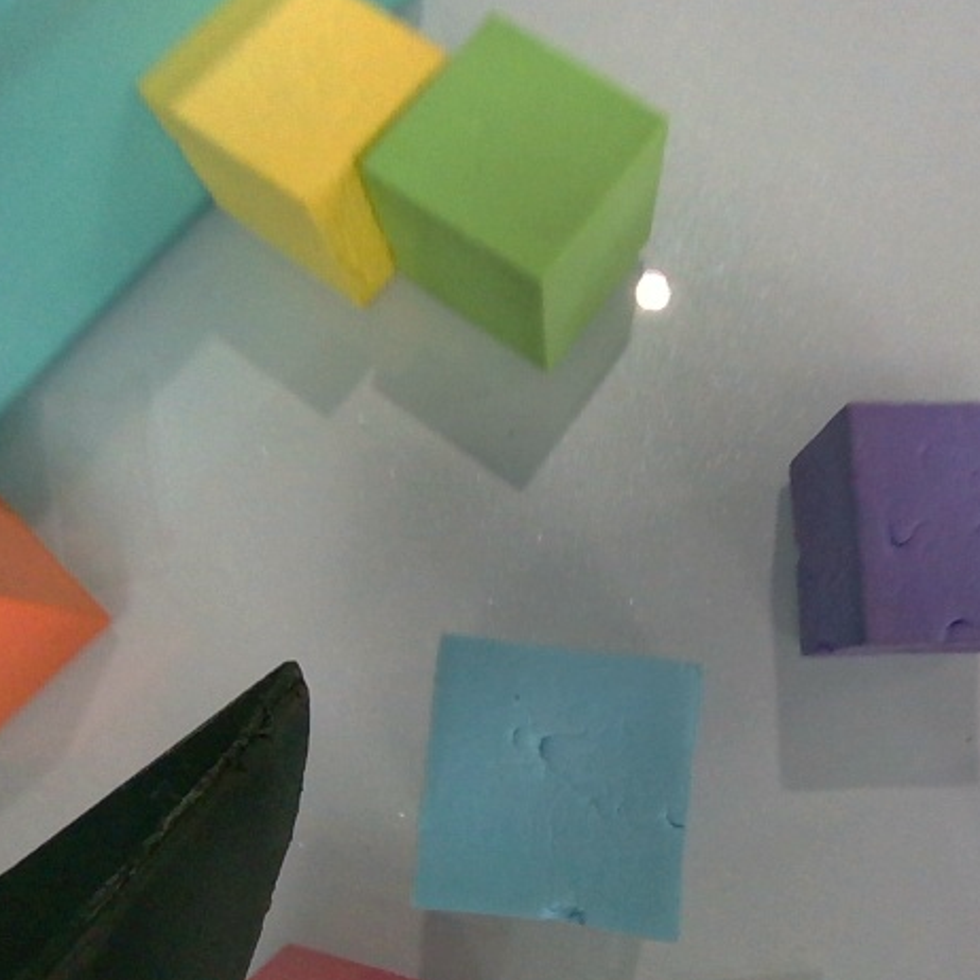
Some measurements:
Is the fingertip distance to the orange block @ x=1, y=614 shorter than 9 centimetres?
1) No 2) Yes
1
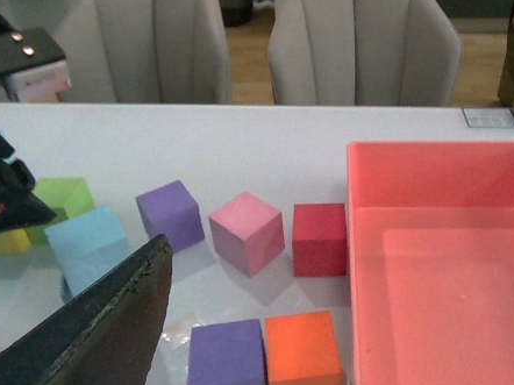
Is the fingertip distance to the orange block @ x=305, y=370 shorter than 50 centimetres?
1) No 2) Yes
2
